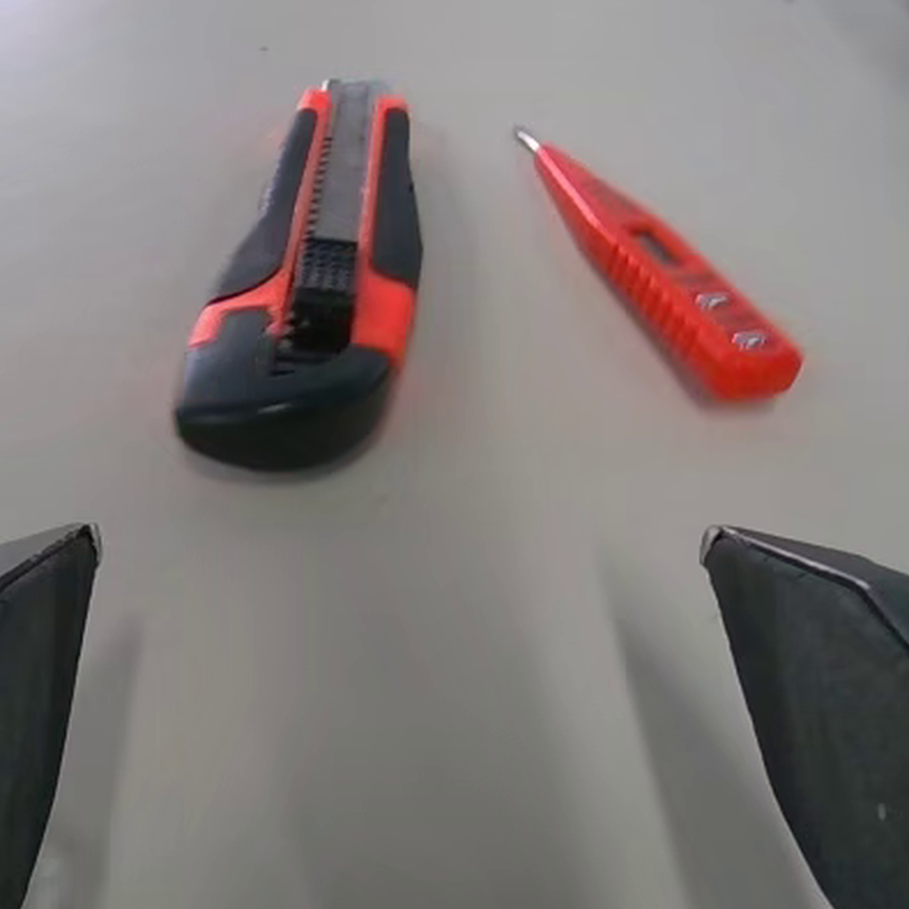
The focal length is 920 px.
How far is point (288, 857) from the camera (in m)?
0.109
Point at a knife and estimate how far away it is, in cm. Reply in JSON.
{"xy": [311, 268], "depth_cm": 16.7}
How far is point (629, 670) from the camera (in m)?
0.129
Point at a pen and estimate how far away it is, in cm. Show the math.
Location: (659, 279)
Opposite edges: (619, 291), (676, 235)
Size in pixels = √((676 - 619)² + (291 - 235)²) = 80 px
True size ≈ 1.7 cm
Distance = focal length × true size / size in pixels = 920 × 1.7 / 80 = 19.6 cm
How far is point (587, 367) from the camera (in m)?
0.177
